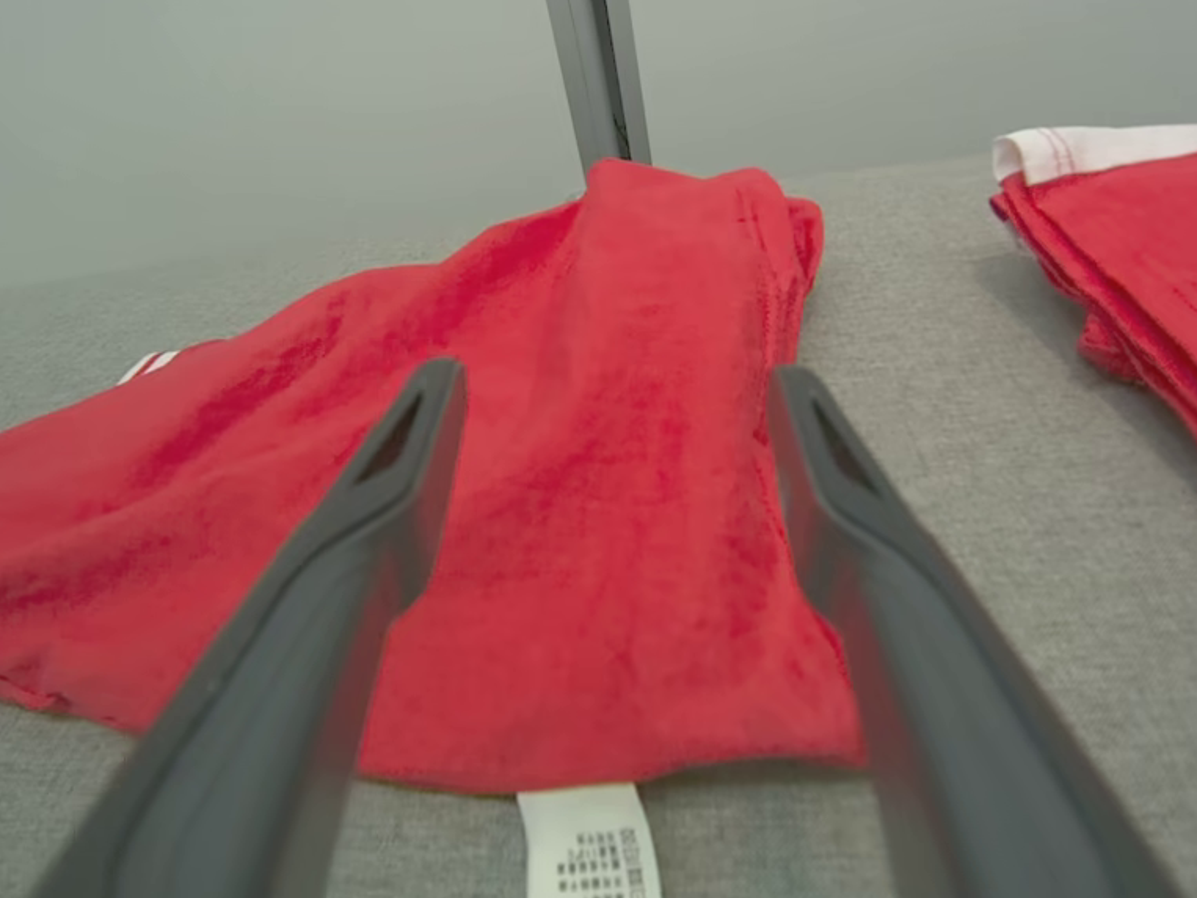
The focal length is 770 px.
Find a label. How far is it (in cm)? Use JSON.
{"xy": [609, 848], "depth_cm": 14.3}
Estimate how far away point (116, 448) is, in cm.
22.8
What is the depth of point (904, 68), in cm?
62.0
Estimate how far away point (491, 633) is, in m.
0.165
